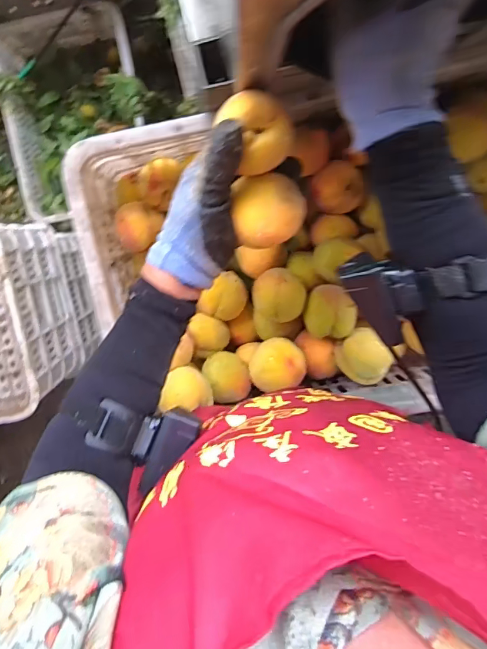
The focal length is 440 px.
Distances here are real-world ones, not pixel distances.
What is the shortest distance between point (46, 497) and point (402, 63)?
361mm

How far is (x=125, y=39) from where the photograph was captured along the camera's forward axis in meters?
1.04

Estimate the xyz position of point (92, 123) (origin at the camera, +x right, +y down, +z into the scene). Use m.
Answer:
(-0.475, -0.631, 1.256)

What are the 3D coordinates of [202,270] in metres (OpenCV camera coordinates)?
(-0.036, -0.046, 0.359)

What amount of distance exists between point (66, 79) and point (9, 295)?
2.842ft

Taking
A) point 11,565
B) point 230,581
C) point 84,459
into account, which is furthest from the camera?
point 84,459

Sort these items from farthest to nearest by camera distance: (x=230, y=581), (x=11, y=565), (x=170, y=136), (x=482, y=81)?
(x=482, y=81) → (x=170, y=136) → (x=11, y=565) → (x=230, y=581)

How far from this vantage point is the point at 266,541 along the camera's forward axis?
0.20m

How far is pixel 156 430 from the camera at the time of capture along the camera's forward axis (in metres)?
0.37

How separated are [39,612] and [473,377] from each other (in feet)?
0.98

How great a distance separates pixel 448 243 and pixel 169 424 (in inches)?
9.85

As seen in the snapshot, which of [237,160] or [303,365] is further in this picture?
[303,365]

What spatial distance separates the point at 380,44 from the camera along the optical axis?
0.846 feet

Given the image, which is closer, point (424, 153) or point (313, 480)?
point (313, 480)

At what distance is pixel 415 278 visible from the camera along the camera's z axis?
0.32 meters

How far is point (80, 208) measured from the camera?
427 millimetres

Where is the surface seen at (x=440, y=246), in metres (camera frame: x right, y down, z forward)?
(0.135, -0.056, 0.313)

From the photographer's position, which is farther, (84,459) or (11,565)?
(84,459)

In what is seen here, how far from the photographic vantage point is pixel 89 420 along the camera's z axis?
1.130ft

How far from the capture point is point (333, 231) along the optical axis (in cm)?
58.5

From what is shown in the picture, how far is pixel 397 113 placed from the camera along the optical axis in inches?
11.13

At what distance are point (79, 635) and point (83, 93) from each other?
1.39 meters

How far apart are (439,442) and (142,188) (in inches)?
15.85
